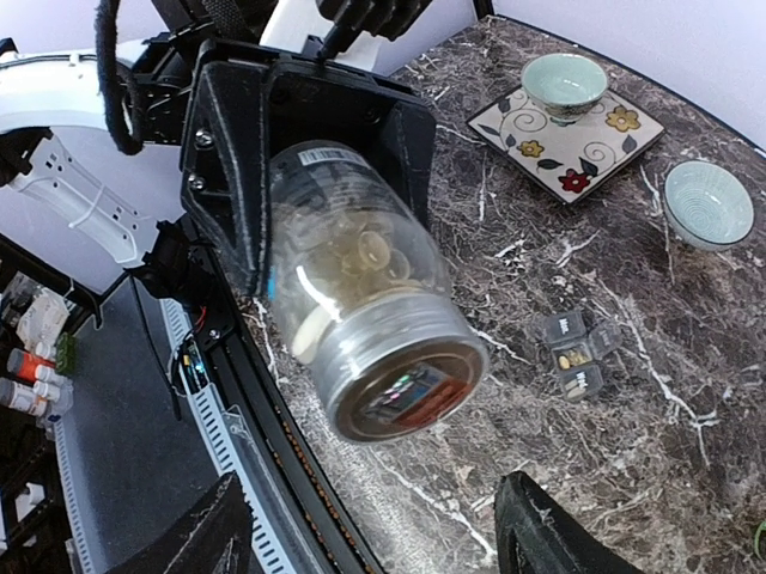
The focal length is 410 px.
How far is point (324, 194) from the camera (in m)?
0.109
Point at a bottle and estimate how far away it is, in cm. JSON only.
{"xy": [365, 313], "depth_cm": 8.5}
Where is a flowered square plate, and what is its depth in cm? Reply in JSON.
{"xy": [570, 158], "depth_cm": 46.4}
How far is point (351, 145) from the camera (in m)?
0.168
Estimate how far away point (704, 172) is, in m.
0.345
